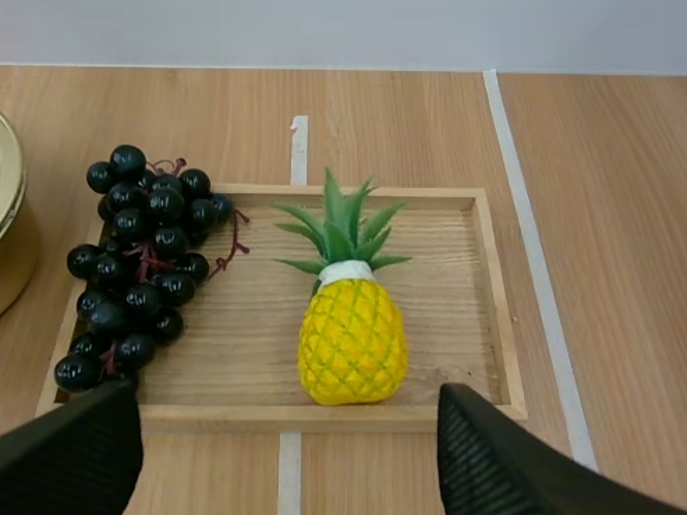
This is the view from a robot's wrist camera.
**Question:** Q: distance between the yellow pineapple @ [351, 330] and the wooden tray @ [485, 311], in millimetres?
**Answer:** About 112 mm.

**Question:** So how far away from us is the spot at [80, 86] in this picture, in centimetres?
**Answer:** About 45.3 cm.

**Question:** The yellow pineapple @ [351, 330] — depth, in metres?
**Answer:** About 0.269 m.

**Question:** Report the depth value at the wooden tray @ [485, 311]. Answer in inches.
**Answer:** About 13.4 in.

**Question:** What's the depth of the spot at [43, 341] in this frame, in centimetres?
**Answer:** About 33.2 cm.

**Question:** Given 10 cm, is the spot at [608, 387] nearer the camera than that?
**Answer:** No.

